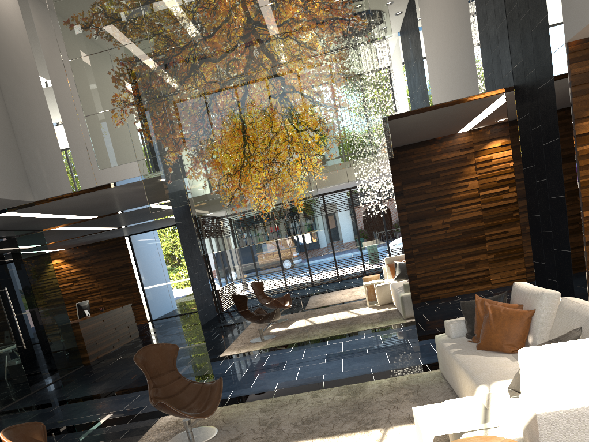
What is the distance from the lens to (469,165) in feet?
30.1

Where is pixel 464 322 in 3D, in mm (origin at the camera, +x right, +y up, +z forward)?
(1572, -919, 4514)

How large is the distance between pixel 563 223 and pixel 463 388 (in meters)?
2.49

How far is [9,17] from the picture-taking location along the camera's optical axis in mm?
6866

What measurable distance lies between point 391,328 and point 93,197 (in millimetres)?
4673

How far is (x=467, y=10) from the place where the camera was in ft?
20.8

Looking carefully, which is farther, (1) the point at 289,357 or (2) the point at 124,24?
(1) the point at 289,357

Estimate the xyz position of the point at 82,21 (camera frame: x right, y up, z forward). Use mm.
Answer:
(-2213, 2013, 5815)

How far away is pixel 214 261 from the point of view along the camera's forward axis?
6.59 meters

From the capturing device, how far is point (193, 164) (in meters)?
5.69

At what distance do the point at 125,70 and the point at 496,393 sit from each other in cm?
489

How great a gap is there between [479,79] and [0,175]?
5.79 metres

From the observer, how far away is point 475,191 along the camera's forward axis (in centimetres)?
916

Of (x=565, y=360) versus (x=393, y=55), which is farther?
(x=393, y=55)

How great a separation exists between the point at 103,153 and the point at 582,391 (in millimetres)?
5195

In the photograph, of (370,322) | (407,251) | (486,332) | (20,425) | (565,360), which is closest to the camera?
(565,360)

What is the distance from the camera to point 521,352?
93.0 inches

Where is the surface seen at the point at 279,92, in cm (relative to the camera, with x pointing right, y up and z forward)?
(-16, 128, 561)

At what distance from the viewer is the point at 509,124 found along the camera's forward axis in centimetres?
656

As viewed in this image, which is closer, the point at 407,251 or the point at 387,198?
the point at 387,198

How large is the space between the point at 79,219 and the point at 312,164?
590 cm

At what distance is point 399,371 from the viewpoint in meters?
5.19

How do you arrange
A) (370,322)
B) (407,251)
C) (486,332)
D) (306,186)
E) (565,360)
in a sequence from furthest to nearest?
(407,251)
(370,322)
(306,186)
(486,332)
(565,360)
